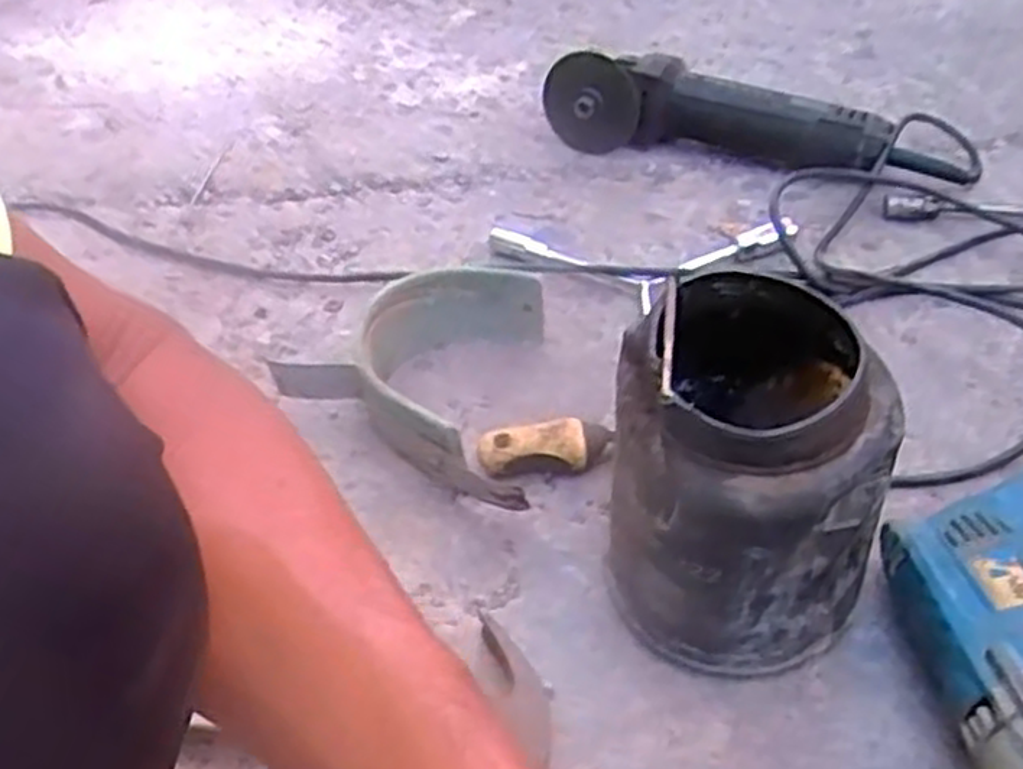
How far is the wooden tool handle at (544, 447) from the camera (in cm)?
63.6
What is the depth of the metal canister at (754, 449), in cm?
51.6
